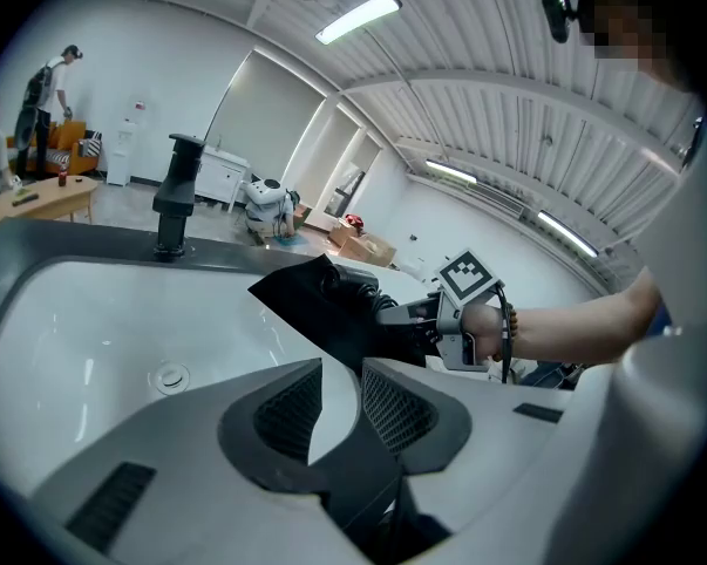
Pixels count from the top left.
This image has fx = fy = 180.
(1) depth from camera for the spot at [233, 217]
Solution: approx. 2.22 meters
(2) From where this photo was taken, how far away is the spot at [327, 235]?
Solution: approx. 4.21 meters
(3) Camera-to-spot at [218, 181] range?
Solution: approx. 1.88 meters
(4) How far off is the spot at [290, 143] from whoever took this picture?
Solution: approx. 2.61 meters
(5) How much extra depth does the spot at [289, 202] have over the spot at [204, 312]?
Solution: approx. 1.77 meters
